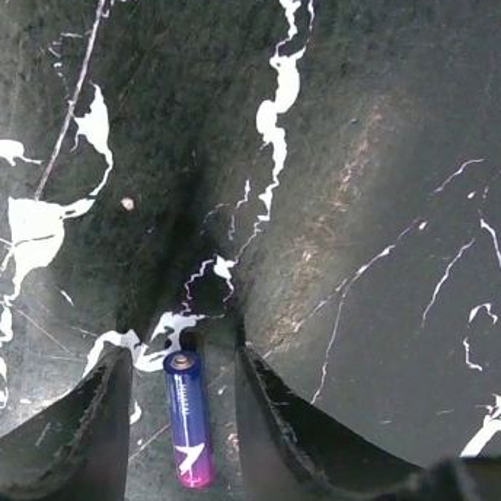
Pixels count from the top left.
To grasp the purple-and-blue battery, the gripper must open about 0.011 m.
Relative to the camera, the purple-and-blue battery sits at a depth of 0.151 m.
